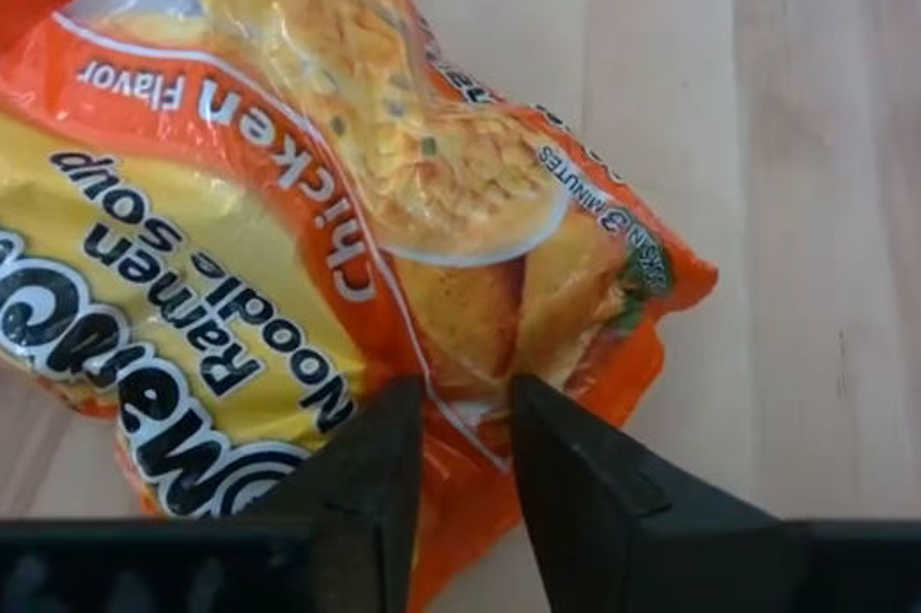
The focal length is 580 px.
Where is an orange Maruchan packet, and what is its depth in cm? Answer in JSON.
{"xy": [193, 186], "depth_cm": 9.5}
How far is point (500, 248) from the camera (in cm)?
9.6
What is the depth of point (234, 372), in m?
0.092
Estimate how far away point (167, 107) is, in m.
0.097
